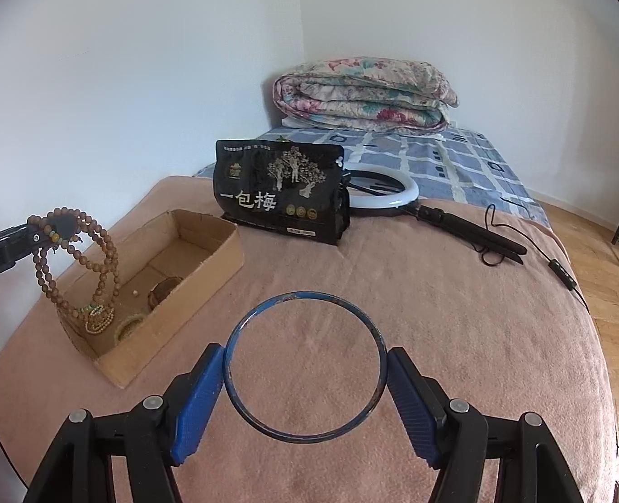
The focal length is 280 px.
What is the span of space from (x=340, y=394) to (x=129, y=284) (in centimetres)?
35.4

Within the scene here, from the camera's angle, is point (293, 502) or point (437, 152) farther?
point (437, 152)

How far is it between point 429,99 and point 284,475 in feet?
3.782

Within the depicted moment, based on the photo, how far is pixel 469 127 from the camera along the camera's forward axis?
125.9cm

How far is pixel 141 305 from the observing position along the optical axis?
1.112 feet

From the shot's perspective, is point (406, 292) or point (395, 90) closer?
point (406, 292)

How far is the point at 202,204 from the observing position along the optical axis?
0.572 m

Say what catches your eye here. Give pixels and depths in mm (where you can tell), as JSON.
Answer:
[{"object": "bed", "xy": [459, 322], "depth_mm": 296}, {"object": "beads", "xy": [95, 272]}, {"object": "bangle", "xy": [251, 416]}, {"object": "box", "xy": [191, 295], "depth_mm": 309}]

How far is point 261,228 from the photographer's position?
479 mm

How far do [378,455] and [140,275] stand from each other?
1.363 feet

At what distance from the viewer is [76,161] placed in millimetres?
416

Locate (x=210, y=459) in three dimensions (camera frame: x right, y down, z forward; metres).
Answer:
(-0.089, 0.185, 0.187)

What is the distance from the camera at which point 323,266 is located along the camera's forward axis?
1.280 feet

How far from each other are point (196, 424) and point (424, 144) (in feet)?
3.528

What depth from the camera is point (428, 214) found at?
1.512 feet

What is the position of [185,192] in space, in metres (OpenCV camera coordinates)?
(-0.299, -0.148, 0.617)

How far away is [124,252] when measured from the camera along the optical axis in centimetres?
36.8

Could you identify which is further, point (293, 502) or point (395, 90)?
point (395, 90)
